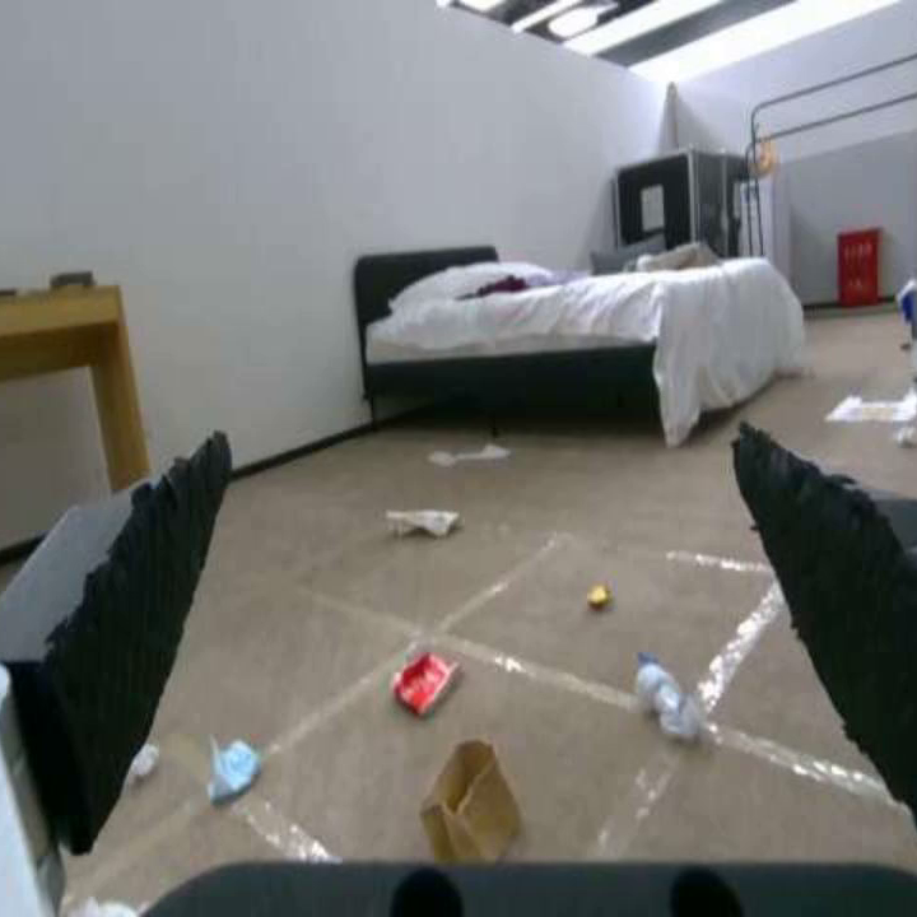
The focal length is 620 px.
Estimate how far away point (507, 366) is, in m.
3.101
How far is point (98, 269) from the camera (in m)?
2.723
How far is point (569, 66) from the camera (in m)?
5.420
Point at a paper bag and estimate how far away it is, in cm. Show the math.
Position in the image: (473, 804)
Endpoints: (421, 824), (510, 788)
Span in the image = sqrt((510 - 421)^2 + (824 - 788)^2) = 96 px
Actual span ≈ 13.2 cm
Distance from the camera = focal length * actual span / span in the image = 620 * 13.2 / 96 = 85.2 cm
